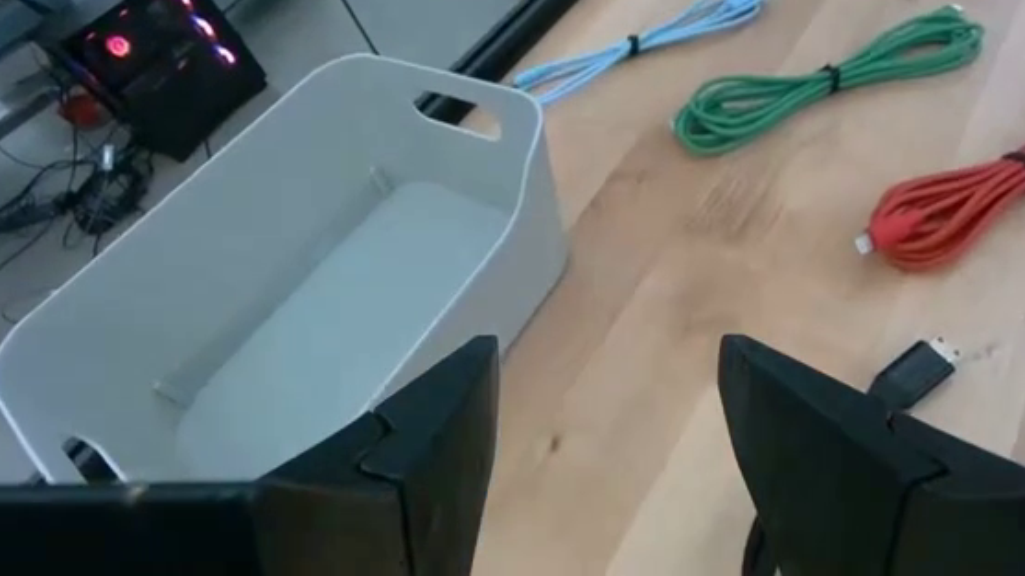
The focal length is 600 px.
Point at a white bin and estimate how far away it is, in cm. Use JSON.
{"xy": [308, 289], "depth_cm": 30.8}
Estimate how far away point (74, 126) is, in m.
2.17
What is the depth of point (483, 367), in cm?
9.1
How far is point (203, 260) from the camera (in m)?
0.27
